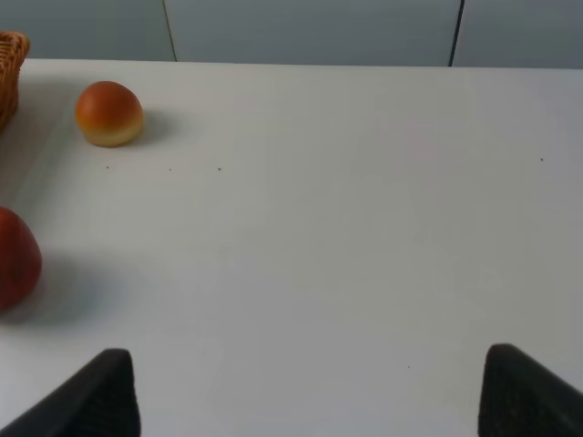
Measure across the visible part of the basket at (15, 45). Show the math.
Real span ~ 8.4 cm
Edge pixels: (15, 32), (15, 112)
Apparent span = 112 - 32 = 80 px
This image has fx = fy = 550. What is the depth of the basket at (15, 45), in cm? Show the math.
Depth = focal length * real span / apparent span = 550 * 8.4 / 80 = 57.8 cm
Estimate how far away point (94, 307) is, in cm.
44.6
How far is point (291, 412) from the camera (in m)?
0.384
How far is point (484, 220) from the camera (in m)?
0.503
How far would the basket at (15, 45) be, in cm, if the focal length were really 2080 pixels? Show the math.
Depth = focal length * real span / apparent span = 2080 * 8.4 / 80 = 218.4 cm
